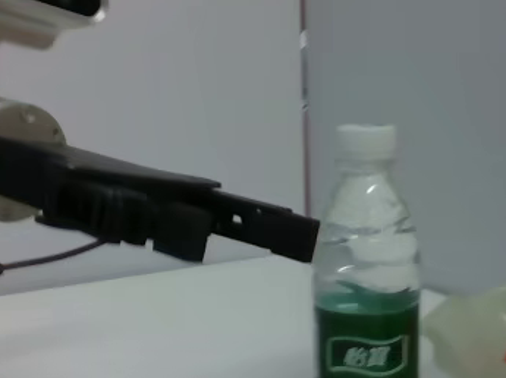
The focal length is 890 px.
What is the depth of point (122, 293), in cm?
84.4
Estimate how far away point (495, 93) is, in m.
0.736
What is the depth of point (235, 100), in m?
0.956
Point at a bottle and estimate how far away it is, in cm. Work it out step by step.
Position in the image: (368, 296)
Opposite edges: (314, 290), (421, 290)
Span in pixels = 421 - 314 = 107 px
Physical span: about 5.8 cm
Depth = focal length * physical span / span in pixels = 890 * 5.8 / 107 = 48.2 cm
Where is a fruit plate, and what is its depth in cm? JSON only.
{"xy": [473, 327], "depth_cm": 57.6}
